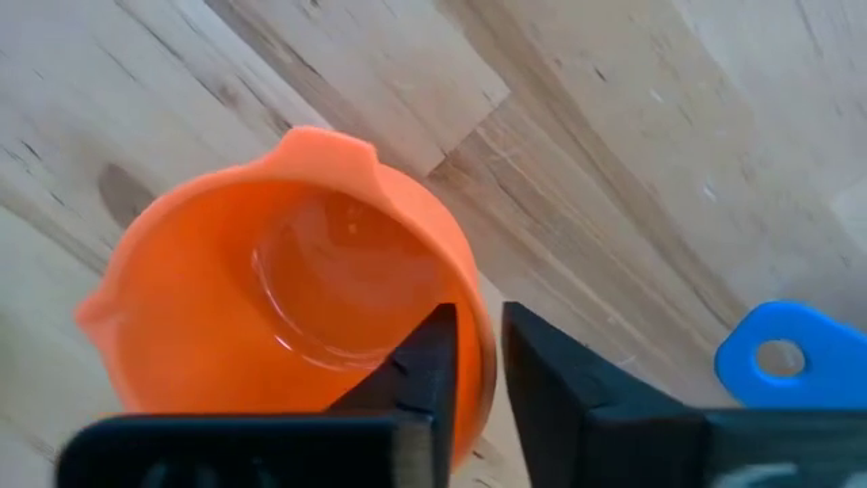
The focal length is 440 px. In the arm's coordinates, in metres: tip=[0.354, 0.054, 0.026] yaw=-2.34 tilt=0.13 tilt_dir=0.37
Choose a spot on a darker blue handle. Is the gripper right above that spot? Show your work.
Darker blue handle: pixel (827, 387)
Where the gripper would land: (486, 270)
Gap right in the picture ≈ 0.085 m
Gap up in the picture ≈ -0.015 m
Picture right, in the arm's axes = (cos(yaw), sin(yaw)) = (cos(-2.34), sin(-2.34)) = (-0.696, -0.718)
Picture up, in the arm's axes = (-sin(yaw), cos(yaw)) = (0.718, -0.696)
Move = gap right * picture right + gap up * picture up = 0.085 * (-0.696, -0.718) + (-0.015) * (0.718, -0.696) = (-0.070, -0.051) m
Target = tip + move = (0.354, 0.054) + (-0.070, -0.051) = (0.284, 0.003) m
Distance to move = sqrt((-0.070)^2 + (-0.051)^2) = 0.087 m
Lined up (within 0.02 m)? 0.087 >= 0.02, so no
